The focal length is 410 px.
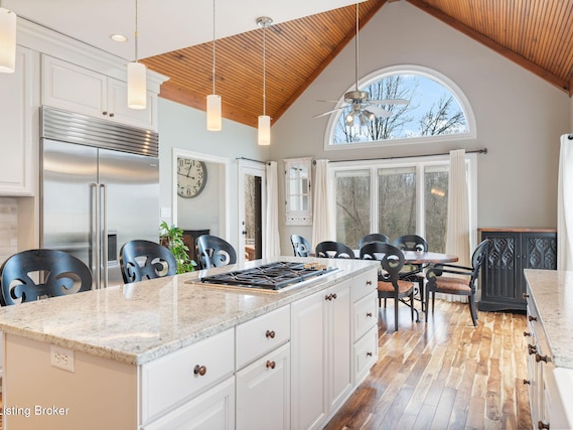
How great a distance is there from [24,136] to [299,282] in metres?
2.41

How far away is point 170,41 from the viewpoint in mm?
3415

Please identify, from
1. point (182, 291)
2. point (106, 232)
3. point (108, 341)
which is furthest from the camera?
point (106, 232)

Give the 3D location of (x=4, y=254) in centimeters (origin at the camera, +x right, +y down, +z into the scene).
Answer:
(-219, 30, 310)

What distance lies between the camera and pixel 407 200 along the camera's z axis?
6283 mm

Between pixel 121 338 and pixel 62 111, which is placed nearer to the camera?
pixel 121 338

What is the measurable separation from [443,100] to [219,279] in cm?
517

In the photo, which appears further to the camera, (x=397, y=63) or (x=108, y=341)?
(x=397, y=63)

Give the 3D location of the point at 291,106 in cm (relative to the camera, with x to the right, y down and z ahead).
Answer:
(8, -187, 700)

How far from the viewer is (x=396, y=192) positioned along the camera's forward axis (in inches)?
250

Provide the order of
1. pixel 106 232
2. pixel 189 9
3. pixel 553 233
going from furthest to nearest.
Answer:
pixel 553 233 > pixel 106 232 > pixel 189 9

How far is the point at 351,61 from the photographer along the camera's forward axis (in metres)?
6.52

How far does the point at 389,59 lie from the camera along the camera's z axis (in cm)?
623

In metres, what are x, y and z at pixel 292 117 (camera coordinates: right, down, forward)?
(0.10, -1.68, 7.00)

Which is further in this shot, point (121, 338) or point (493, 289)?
point (493, 289)

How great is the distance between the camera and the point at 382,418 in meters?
2.46

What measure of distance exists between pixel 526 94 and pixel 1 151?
5.92 metres

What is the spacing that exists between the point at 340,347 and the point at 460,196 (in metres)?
3.98

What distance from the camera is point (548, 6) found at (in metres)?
3.98

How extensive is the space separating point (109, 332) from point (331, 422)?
1641mm

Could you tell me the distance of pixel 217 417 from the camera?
1.35 metres

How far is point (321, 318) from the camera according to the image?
85.0 inches

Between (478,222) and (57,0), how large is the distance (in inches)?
213
